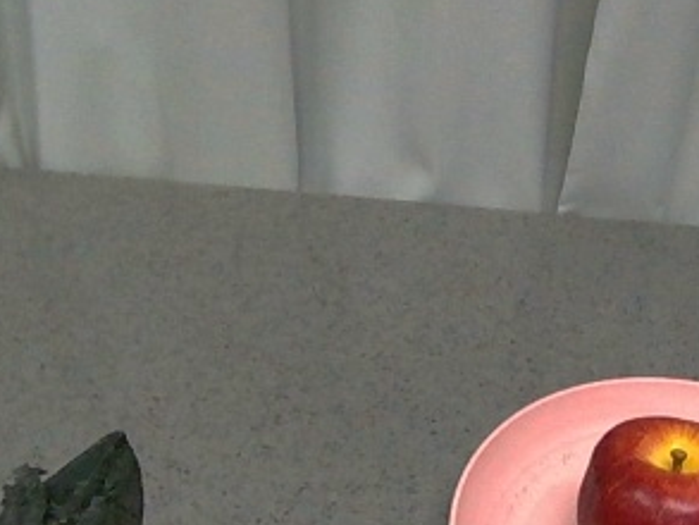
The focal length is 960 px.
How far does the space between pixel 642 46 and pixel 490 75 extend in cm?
10.7

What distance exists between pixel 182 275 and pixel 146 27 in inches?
7.53

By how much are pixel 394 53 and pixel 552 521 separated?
37.2 cm

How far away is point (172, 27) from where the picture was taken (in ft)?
2.320

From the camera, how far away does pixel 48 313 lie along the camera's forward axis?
622 mm

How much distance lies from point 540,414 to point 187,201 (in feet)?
1.196

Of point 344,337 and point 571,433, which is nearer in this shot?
point 571,433

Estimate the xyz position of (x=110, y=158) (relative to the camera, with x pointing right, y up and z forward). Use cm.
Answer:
(-18.8, 8.2, 78.0)

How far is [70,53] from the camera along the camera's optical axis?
73.7 cm

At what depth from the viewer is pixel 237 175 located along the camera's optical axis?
0.766 metres

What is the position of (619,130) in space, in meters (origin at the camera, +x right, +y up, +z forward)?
(0.194, 0.095, 0.671)

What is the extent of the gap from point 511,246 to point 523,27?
153 millimetres

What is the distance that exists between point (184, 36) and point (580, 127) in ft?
0.963

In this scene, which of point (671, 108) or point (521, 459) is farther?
point (671, 108)

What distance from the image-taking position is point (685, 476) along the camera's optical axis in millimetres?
372

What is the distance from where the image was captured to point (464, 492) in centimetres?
43.5

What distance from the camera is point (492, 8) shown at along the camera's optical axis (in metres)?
0.648

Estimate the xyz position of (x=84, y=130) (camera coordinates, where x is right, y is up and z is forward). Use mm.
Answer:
(-206, 103, 772)

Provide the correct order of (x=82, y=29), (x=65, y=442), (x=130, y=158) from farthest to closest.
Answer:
1. (x=130, y=158)
2. (x=82, y=29)
3. (x=65, y=442)

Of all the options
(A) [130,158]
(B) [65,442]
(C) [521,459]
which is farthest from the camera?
(A) [130,158]

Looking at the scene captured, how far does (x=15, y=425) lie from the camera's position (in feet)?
1.742

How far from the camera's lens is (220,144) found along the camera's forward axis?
2.468 feet

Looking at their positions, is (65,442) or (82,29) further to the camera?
(82,29)
